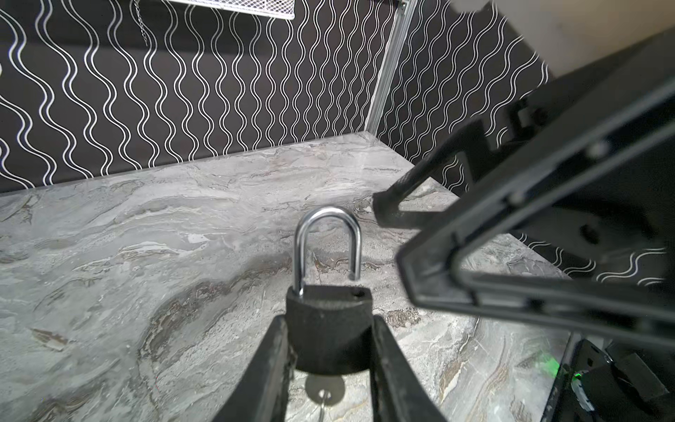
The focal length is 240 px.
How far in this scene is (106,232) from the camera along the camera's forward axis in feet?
1.267

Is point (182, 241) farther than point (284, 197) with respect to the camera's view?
No

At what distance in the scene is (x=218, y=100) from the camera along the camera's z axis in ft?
1.846

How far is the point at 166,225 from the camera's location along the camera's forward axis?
417mm

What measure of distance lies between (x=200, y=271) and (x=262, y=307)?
114mm

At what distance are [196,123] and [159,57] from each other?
13.7 centimetres

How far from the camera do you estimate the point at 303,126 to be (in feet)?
2.467

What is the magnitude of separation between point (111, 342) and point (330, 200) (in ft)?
1.343

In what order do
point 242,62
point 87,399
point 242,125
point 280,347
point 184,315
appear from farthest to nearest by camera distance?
point 242,125 → point 242,62 → point 184,315 → point 87,399 → point 280,347

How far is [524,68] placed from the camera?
0.528 metres

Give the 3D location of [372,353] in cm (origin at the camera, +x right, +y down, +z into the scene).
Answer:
(1.4, 5.1, 8.2)

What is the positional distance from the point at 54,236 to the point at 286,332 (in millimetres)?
498

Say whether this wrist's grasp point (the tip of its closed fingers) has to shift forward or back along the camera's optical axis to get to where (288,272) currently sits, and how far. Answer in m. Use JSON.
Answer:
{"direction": "forward", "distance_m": 0.305}

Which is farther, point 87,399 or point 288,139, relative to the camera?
point 288,139

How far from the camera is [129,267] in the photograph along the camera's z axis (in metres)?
0.353

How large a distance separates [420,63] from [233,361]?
2.695ft

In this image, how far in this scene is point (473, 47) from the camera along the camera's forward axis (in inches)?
23.63

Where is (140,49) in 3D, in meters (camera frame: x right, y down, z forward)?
(-0.355, -0.256, 0.437)

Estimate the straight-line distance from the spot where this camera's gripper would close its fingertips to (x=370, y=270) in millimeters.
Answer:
354

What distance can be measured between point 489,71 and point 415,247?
2.329ft

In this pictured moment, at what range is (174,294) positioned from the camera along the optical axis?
1.106 feet

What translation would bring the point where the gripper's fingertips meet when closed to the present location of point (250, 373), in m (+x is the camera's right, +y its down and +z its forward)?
(-0.022, -0.005, -0.029)

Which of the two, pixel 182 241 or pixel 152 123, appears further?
pixel 152 123

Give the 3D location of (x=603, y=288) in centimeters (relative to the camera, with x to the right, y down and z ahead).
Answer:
(6.2, 2.0, 5.4)

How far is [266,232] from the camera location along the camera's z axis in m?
0.451

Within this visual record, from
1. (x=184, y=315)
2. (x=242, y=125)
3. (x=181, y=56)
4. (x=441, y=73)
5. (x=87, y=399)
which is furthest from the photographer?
(x=441, y=73)

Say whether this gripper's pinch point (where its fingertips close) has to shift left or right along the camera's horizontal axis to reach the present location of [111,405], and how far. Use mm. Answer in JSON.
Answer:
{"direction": "left", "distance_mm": 228}
